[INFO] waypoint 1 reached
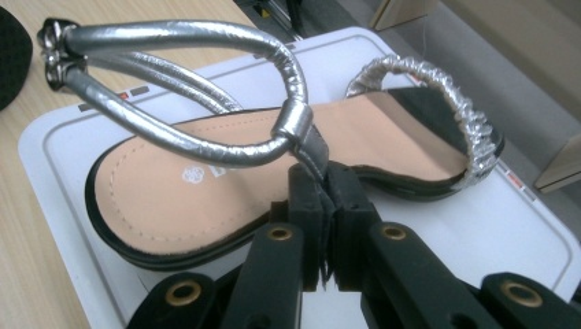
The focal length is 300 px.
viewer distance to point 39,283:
0.26 meters
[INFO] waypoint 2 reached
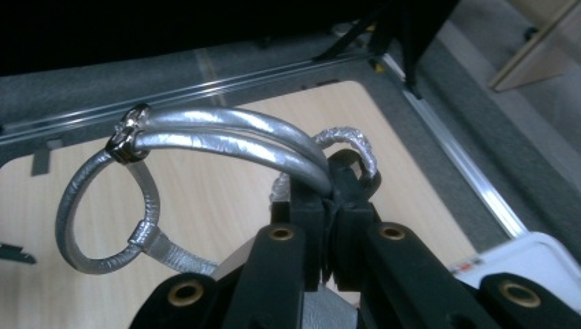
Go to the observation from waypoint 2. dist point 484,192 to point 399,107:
0.49 meters
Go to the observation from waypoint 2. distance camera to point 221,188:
0.44 meters
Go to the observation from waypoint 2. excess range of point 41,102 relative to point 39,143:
0.16 meters
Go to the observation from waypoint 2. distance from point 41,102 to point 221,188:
1.14 meters
